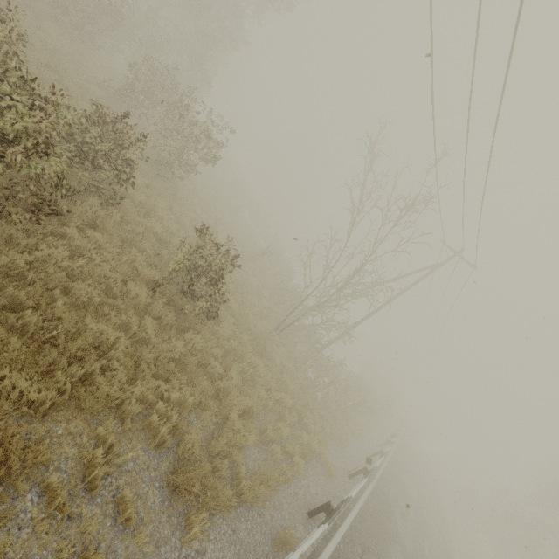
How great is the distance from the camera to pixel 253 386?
920 centimetres

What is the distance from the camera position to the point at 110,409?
4.81 m

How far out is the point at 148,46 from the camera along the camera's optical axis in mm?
19578

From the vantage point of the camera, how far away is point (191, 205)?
15.0m

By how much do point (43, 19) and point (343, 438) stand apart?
76.4 ft

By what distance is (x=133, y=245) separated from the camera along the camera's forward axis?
27.1ft

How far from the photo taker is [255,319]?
12320 mm

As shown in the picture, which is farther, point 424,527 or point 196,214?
point 424,527

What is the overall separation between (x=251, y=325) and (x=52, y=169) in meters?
8.21

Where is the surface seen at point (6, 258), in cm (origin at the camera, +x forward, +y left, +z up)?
(419, 409, 32)

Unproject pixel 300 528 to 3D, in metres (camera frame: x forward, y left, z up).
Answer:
(7.03, -0.52, -6.27)

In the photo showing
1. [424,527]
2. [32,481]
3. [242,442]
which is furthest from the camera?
[424,527]

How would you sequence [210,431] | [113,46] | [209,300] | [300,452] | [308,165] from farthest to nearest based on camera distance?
[308,165] → [113,46] → [300,452] → [209,300] → [210,431]

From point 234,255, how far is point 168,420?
4672 mm

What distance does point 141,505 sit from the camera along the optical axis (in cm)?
422

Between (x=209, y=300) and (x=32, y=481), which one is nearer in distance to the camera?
(x=32, y=481)

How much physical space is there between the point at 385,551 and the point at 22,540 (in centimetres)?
1178

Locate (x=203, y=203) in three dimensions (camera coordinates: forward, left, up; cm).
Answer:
(1772, 479, 484)

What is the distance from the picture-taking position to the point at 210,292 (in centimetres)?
759

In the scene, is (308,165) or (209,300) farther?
(308,165)

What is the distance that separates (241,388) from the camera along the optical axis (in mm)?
8500
